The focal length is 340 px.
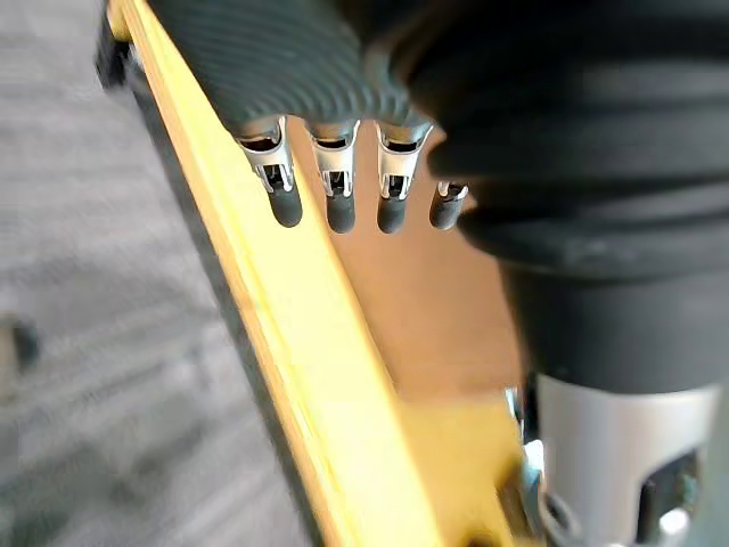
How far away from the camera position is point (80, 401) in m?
0.446

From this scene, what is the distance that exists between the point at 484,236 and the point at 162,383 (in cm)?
57.8

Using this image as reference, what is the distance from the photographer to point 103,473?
443mm

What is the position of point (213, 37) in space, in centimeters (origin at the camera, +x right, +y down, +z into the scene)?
(-3.1, -4.8, 6.6)

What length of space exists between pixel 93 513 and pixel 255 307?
12.92 inches

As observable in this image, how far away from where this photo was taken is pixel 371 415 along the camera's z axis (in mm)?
511

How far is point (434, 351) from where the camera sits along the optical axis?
48.2 cm

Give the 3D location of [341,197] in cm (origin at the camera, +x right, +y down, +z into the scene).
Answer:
(-1.4, -4.1, 16.0)

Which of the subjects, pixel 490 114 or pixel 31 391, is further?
pixel 31 391

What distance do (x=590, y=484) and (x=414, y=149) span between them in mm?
110

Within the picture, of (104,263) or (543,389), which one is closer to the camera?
(543,389)

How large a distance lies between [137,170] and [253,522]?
0.593m

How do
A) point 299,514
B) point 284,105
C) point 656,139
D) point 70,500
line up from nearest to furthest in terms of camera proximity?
point 656,139
point 284,105
point 70,500
point 299,514

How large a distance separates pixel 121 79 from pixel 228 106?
67.9cm

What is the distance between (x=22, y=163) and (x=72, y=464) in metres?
0.407

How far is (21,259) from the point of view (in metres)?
0.441

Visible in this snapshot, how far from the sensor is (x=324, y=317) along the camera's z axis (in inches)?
19.75

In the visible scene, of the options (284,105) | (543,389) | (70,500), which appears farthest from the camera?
(70,500)

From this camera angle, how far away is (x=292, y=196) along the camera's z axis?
0.151m

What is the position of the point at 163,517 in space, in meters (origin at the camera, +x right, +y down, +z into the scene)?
(-0.288, 0.323, 0.471)

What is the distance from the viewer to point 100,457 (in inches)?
17.54

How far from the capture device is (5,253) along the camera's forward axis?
43.3 centimetres

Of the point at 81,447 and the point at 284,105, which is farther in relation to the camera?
the point at 81,447
